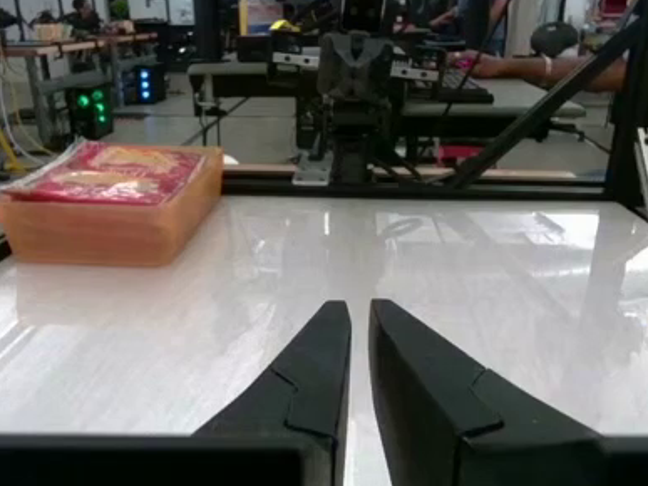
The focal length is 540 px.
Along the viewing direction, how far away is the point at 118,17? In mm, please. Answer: Close to 4710 mm.
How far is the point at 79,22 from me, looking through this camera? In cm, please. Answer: Depth: 446.0 cm.
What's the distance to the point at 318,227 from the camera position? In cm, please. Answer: Its depth is about 65.0 cm.
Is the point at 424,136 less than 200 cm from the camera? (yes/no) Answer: Yes
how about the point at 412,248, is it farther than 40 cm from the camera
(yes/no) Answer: Yes
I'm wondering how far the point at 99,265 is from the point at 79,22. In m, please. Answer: Roughly 4.718 m in a straight line.
